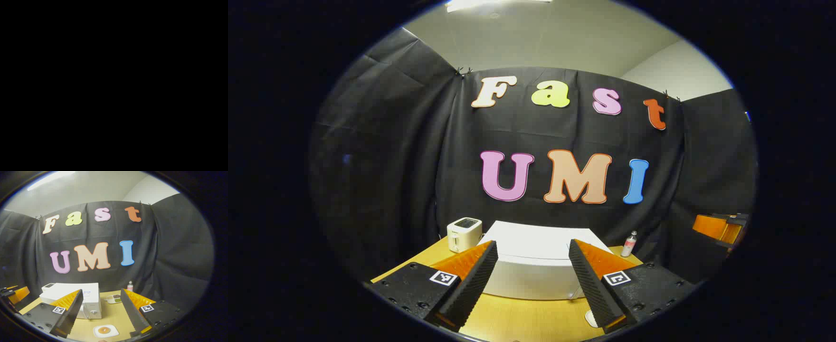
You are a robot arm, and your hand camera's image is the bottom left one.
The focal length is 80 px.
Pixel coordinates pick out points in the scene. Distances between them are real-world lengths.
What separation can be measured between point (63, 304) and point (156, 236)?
42.55 inches

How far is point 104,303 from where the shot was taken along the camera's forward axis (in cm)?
58.2

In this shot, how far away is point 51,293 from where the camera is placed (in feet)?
1.093

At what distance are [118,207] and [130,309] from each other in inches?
42.43

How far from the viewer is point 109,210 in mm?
781

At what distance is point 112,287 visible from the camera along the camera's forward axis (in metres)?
0.814

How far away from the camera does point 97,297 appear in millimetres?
379

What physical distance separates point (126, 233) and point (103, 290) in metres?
0.781

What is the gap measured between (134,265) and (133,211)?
31.77 inches

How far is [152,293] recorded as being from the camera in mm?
846

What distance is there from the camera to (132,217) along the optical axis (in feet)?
2.723

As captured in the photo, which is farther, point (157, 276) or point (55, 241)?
point (157, 276)

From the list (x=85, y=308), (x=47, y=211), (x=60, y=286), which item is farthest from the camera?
(x=47, y=211)

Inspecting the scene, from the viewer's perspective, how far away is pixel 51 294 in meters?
0.313

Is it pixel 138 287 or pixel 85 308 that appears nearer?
pixel 85 308

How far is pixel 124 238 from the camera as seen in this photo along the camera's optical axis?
2.648 feet

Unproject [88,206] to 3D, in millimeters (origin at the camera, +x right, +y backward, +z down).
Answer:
(-290, -738, -734)

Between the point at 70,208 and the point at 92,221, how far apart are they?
0.430 m

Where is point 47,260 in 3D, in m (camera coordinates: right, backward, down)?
(-0.807, -0.665, 0.056)

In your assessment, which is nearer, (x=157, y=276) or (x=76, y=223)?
(x=76, y=223)

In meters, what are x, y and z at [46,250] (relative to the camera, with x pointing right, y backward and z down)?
(-0.816, -0.654, -0.102)

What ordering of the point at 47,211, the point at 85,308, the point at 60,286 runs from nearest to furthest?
1. the point at 85,308
2. the point at 60,286
3. the point at 47,211

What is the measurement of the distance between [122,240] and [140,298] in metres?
0.752
